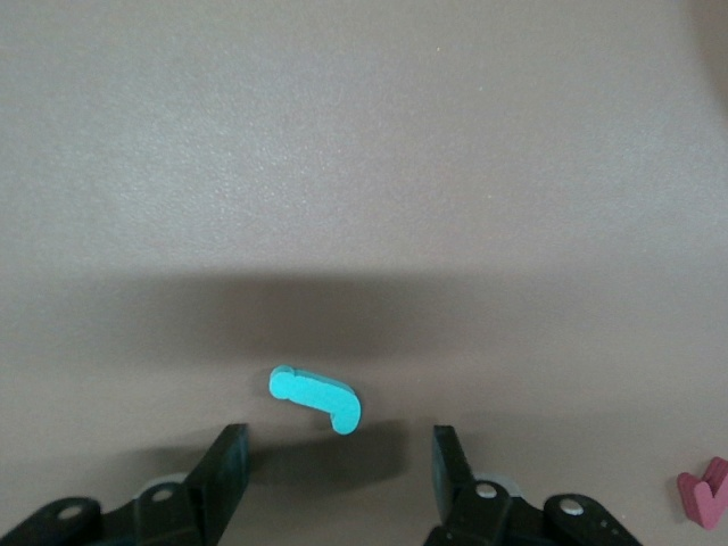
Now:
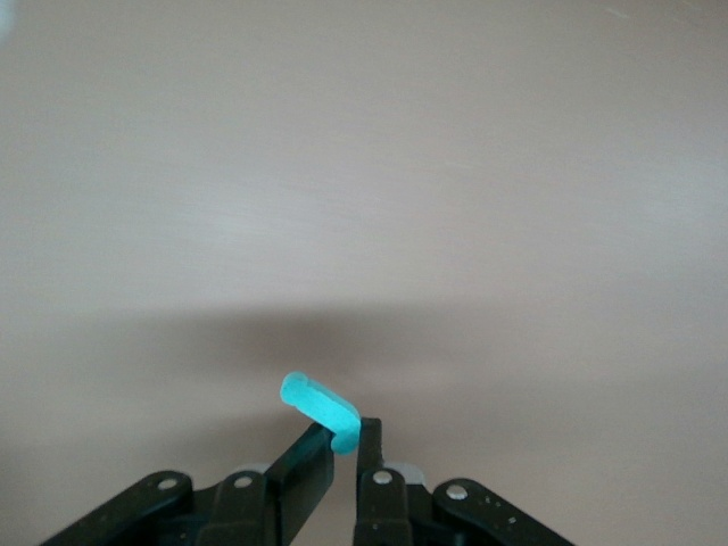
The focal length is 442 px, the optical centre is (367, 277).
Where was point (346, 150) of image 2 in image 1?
out of view
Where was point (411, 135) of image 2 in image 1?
out of view
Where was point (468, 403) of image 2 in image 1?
[200, 286]
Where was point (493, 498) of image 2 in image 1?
on the gripper
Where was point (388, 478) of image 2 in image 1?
on the gripper
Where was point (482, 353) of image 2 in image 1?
[228, 207]
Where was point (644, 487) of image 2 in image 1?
[494, 437]
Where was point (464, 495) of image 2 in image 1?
on the gripper
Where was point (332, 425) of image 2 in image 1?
moved
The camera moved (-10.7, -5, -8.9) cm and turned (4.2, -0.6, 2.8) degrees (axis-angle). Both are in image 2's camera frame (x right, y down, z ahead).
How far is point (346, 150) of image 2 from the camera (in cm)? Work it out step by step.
Same point in image 1: out of view, so can't triangulate
Depth by eye ≈ 22.3 cm
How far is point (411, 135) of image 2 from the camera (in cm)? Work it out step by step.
Same point in image 1: out of view, so can't triangulate
Depth by eye ≈ 22.8 cm
